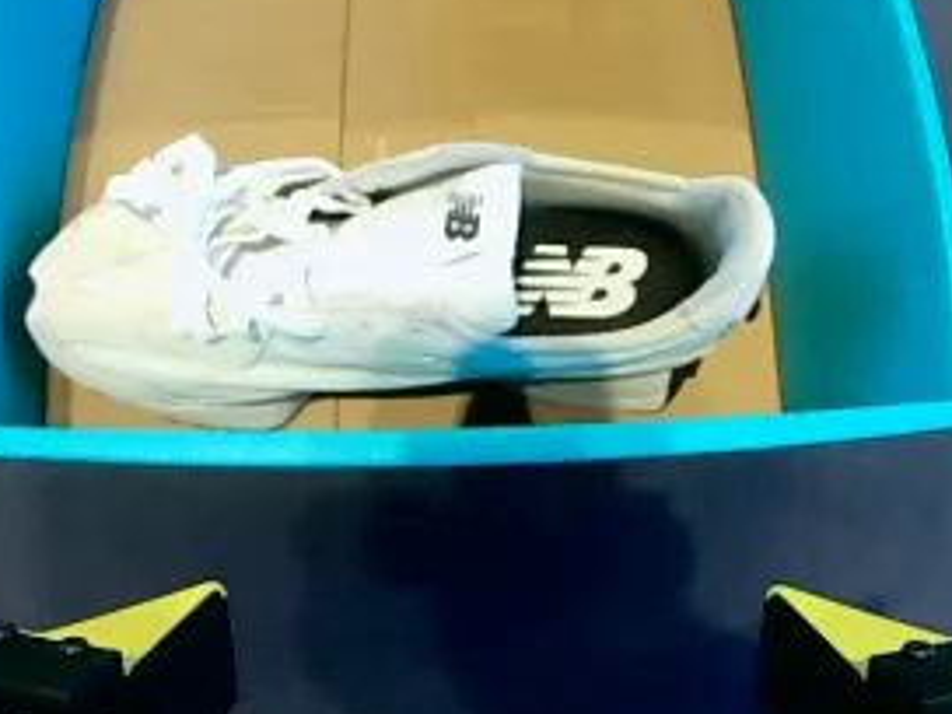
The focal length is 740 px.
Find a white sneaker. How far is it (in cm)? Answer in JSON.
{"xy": [383, 285], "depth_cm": 21.8}
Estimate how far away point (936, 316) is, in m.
0.225
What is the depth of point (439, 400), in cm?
32.4
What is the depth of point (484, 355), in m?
0.233
